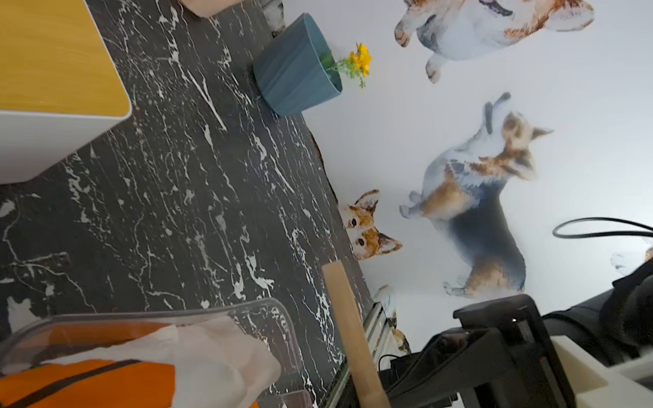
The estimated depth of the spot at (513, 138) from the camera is seven hundred one millimetres.
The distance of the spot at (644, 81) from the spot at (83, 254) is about eight hundred forty-three millimetres.
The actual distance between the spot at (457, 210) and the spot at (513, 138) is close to one hundred sixty-nine millimetres.
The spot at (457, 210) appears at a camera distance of seven hundred fifty-five millimetres.
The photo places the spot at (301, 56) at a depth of five hundred eighty-one millimetres.
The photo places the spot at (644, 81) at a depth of six hundred seventeen millimetres.
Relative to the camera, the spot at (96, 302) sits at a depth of two hundred forty-three millimetres.
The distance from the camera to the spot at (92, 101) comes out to one hundred eighty-nine millimetres.
